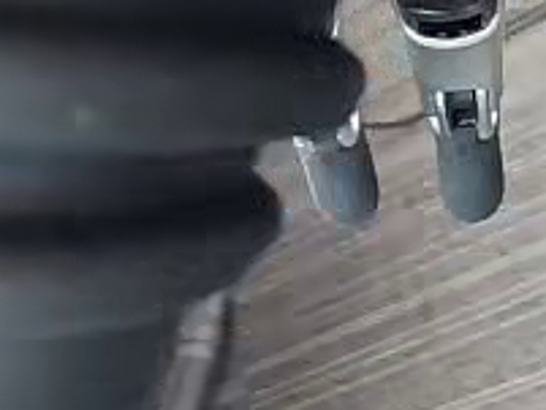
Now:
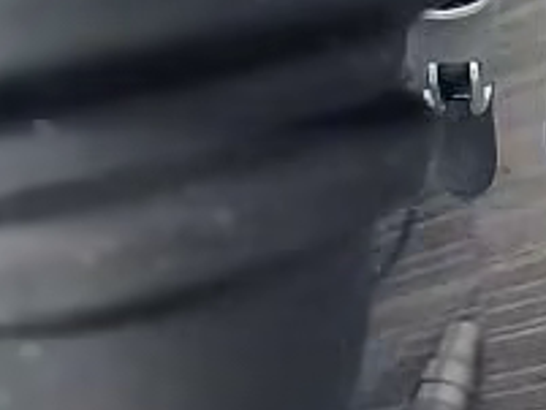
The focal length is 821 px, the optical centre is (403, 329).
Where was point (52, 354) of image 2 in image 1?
moved
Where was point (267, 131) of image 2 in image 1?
on the gripper
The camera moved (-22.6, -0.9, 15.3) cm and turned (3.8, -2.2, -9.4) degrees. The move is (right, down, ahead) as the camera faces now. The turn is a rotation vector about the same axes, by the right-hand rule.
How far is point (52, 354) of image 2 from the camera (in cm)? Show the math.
In image 1: it moved, so can't triangulate
Estimated depth ≈ 5.2 cm
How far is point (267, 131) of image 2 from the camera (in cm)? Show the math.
In image 1: it moves with the camera, so can't triangulate
Estimated depth ≈ 5.2 cm
